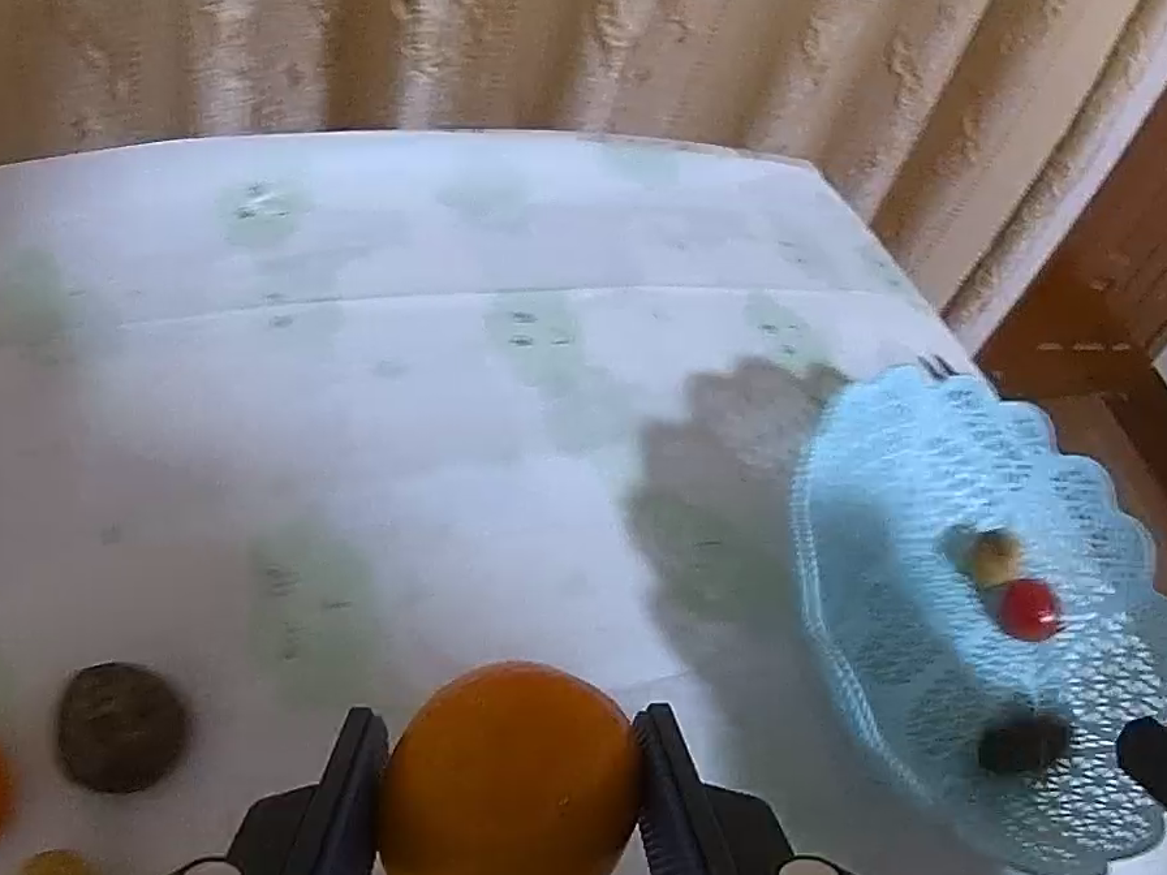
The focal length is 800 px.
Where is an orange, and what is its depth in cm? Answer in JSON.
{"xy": [513, 777], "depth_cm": 9.9}
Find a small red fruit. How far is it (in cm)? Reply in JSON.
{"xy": [1026, 607], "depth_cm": 29.1}
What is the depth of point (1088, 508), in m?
0.302
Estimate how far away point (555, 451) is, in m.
0.308
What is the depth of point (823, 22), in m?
0.581
